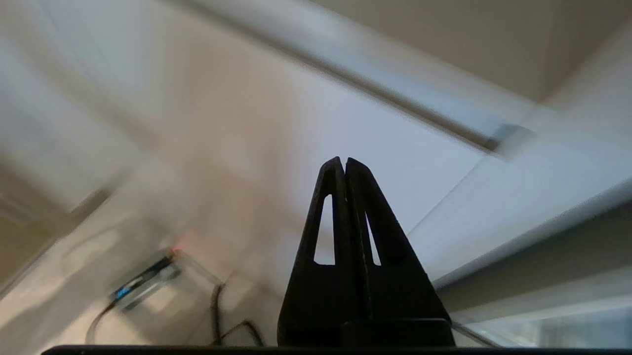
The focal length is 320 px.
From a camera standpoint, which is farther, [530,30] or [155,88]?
[155,88]

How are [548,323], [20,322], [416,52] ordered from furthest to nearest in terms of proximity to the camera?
1. [20,322]
2. [548,323]
3. [416,52]

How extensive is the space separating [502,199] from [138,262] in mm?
1204

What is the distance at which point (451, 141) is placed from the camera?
0.705 feet

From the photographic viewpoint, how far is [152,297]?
1069 millimetres

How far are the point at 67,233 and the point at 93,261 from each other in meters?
0.146

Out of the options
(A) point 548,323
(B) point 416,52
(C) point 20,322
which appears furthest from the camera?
(C) point 20,322

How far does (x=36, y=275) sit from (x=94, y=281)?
19.2 cm

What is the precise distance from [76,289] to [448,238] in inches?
48.85

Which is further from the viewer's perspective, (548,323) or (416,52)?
(548,323)

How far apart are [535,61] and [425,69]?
0.062 m

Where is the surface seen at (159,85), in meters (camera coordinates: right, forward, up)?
(-0.175, 0.352, 0.104)

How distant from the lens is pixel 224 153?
406 mm

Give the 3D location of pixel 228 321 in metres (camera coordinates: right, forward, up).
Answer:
(-0.295, 1.059, -0.481)

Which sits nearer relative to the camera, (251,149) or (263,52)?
(263,52)

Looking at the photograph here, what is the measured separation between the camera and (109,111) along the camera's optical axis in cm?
49.2

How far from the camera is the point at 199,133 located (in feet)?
1.307

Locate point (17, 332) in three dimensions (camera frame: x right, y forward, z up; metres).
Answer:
(-0.942, 0.993, -0.486)

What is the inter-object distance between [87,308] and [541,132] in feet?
4.306

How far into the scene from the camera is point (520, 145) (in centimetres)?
18.9

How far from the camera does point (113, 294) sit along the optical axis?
103.2 cm

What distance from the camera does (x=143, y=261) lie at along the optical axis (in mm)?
1116

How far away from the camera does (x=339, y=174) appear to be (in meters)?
0.121
